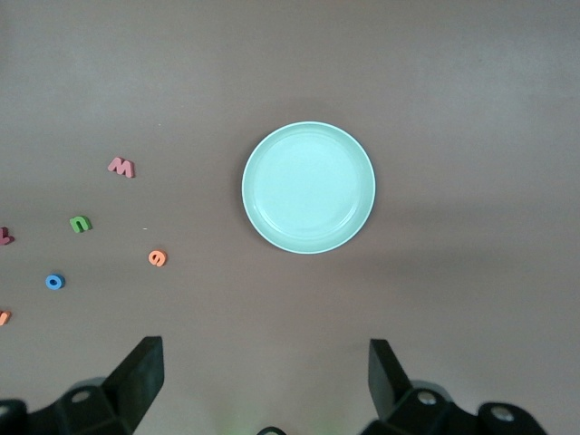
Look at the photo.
Q: How much is the width of the green plate, in centimetres? Format: JSON
A: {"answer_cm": 20}
